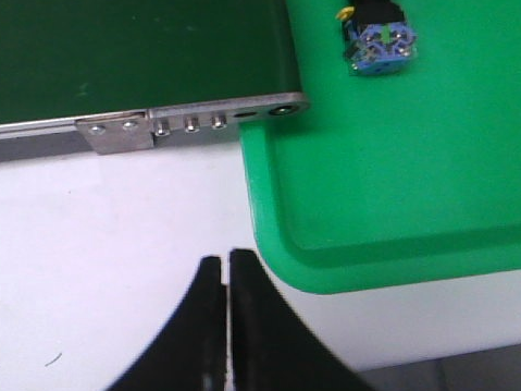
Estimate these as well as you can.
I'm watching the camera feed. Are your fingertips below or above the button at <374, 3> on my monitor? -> below
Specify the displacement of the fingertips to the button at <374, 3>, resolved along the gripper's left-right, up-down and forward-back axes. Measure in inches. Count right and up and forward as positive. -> [+3.3, +1.5, +9.1]
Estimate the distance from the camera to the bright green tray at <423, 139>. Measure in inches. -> 13.1
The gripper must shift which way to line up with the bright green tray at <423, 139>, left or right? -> right
